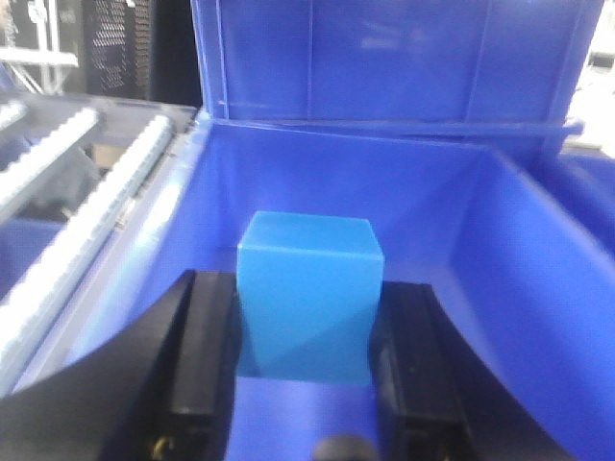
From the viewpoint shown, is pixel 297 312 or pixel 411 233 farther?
pixel 411 233

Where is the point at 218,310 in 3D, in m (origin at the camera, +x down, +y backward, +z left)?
(0.022, -0.101, 0.017)

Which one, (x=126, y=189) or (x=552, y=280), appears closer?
(x=552, y=280)

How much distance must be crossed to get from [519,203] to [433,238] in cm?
15.4

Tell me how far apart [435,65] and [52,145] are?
0.672 meters

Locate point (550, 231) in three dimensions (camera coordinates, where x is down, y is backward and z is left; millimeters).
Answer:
(20, -419, -222)

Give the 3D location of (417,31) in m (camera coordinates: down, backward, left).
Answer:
(-0.196, -0.525, -0.133)

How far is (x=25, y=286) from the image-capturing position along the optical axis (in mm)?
523

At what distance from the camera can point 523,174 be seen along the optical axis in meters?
0.495

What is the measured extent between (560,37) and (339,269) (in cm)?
54.4

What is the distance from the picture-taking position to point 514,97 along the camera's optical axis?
56.4cm

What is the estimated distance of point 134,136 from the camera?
1.027 meters

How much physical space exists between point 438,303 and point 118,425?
0.071 m

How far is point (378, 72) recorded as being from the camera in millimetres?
547

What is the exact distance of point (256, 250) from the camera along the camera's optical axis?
11.3 cm

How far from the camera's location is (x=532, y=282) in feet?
1.436

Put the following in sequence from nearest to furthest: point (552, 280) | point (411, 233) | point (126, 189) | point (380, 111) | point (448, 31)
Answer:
point (552, 280) → point (448, 31) → point (380, 111) → point (411, 233) → point (126, 189)

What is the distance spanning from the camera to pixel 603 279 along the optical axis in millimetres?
348

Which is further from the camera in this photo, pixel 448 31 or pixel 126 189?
pixel 126 189

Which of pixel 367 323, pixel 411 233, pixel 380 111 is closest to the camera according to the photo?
pixel 367 323

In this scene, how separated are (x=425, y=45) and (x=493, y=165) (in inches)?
6.13

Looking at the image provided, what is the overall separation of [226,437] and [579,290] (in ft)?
1.206

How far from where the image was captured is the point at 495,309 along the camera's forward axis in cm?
50.2
